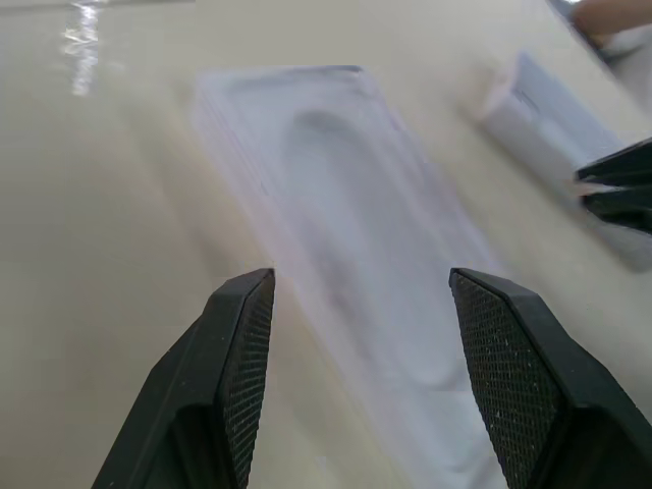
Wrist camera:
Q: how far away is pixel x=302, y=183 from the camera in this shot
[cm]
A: 17.3
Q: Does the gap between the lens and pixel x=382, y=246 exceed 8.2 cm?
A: Yes.
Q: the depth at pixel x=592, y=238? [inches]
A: 10.8
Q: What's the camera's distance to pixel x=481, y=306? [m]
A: 0.083
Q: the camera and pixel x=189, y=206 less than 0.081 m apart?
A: No.
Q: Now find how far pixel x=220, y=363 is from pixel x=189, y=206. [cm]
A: 9.6
